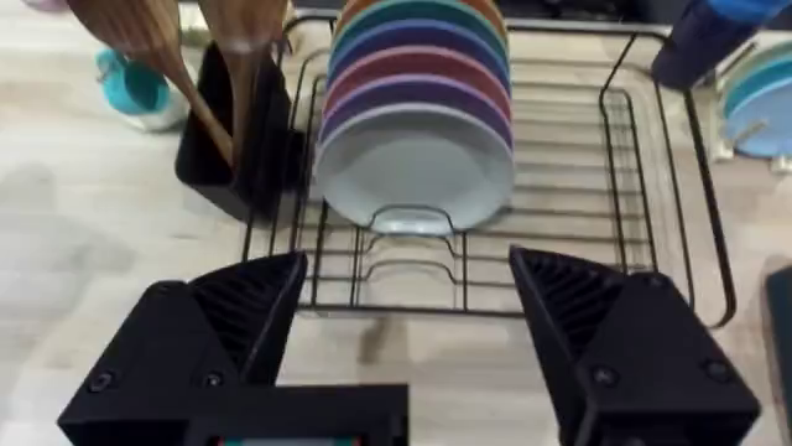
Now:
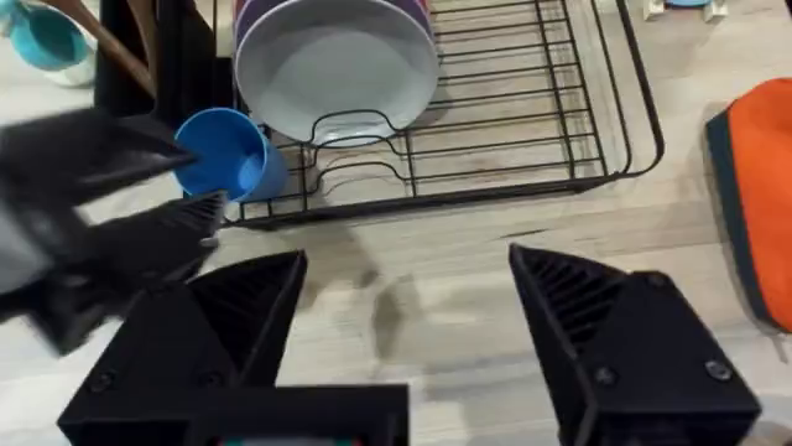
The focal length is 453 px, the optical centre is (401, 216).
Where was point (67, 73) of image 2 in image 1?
[143, 119]
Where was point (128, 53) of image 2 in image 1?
[216, 122]
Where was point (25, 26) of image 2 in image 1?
[120, 76]
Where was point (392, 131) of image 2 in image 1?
[452, 230]
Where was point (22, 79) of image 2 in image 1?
[99, 116]
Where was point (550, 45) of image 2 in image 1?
[616, 170]
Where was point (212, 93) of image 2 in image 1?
[283, 166]
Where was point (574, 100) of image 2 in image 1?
[635, 228]
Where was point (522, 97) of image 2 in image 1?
[583, 216]
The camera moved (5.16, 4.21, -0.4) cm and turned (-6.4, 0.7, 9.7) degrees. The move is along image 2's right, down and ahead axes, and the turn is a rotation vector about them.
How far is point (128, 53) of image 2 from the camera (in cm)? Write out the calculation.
In image 1: (216, 122)
Lens distortion: small
Corrected for the turn = (216, 122) rotated by (6.4, -0.7, -9.7) degrees = (187, 102)
Shift in x = 187 - 128 = 59 px
Pixels from centre = 187 - 401 = -214 px
Depth = (focal length · move right - pixels from centre · move ahead) / shift = (453 · 5.16 - (-214) · (-0.4)) / 59 = (2337.48 - 85.6) / 59 = 2251.88 / 59 = 38.2 cm
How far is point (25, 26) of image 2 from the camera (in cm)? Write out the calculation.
In image 1: (120, 76)
Lens distortion: small
Corrected for the turn = (120, 76) rotated by (6.4, -0.7, -9.7) degrees = (77, 70)
Shift in x = 77 - 25 = 52 px
Pixels from centre = 77 - 401 = -324 px
Depth = (focal length · move right - pixels from centre · move ahead) / shift = (453 · 5.16 - (-324) · (-0.4)) / 52 = (2337.48 - 129.6) / 52 = 2207.88 / 52 = 42.5 cm
